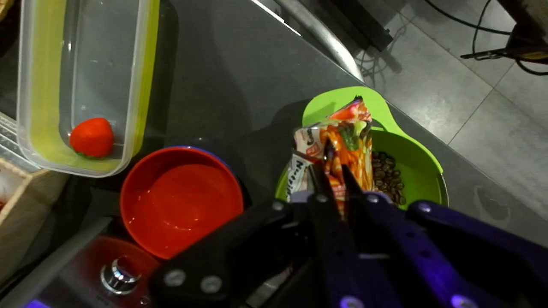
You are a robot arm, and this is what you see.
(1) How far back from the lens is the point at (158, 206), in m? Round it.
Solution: Approximately 0.40 meters.
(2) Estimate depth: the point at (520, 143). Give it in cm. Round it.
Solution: Approximately 133 centimeters.
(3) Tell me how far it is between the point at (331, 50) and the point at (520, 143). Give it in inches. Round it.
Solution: Approximately 51 inches.
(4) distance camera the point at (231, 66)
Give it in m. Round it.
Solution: Approximately 0.38 meters.
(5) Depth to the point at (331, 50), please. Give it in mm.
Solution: Approximately 452 millimeters.
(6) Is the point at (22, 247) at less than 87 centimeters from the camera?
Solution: Yep.
